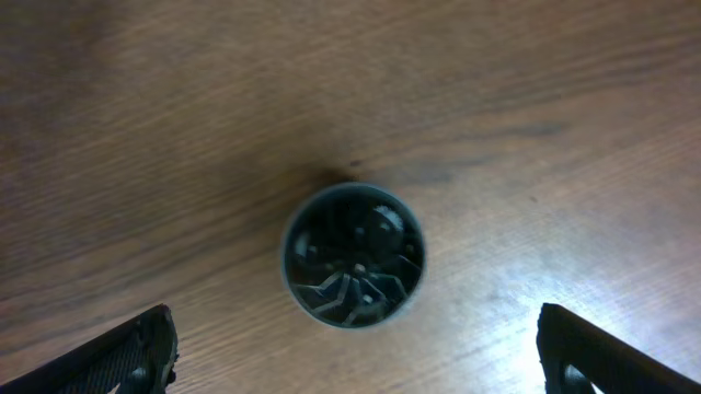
Q: What is the depth value of the surface at 237,131 in centimeters? Just the number.
A: 14.6
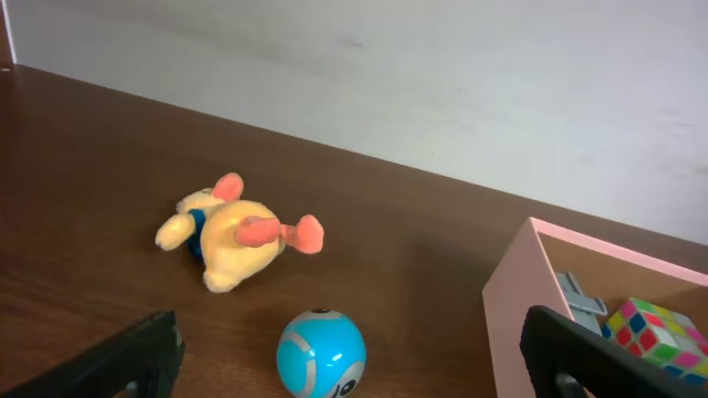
Q: What is the depth value of the surface at 152,62 in centimeters? Just the number.
A: 55.4
